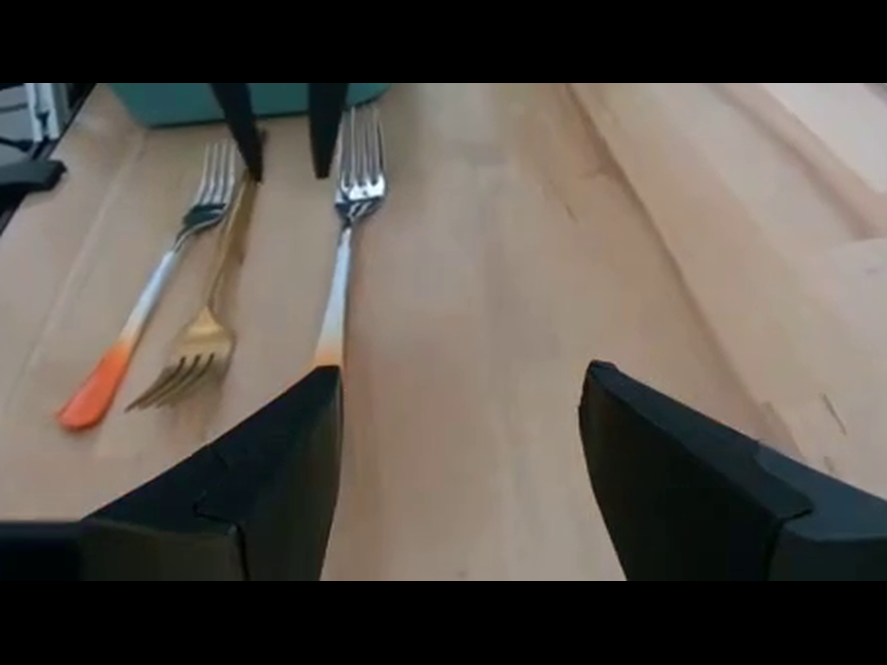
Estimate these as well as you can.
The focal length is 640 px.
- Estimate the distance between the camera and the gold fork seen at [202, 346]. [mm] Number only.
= 264
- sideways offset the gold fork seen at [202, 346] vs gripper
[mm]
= left 96
